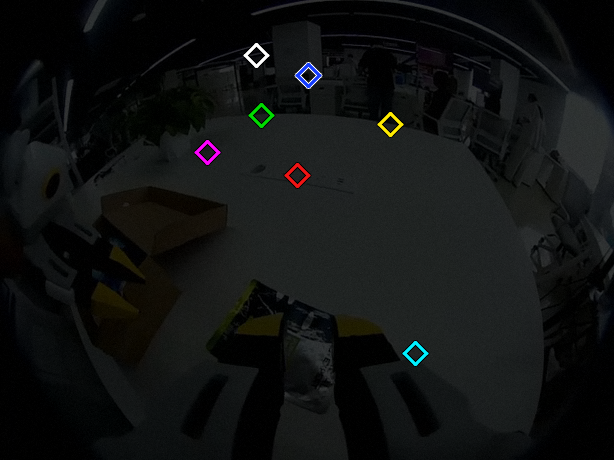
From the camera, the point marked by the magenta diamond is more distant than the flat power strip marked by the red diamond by 0.18 m.
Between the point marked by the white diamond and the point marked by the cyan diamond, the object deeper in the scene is the point marked by the white diamond.
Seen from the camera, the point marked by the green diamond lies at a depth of 0.98 m.
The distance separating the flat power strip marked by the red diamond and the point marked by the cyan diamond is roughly 0.42 m.
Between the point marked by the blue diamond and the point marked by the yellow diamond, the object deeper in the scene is the point marked by the blue diamond.
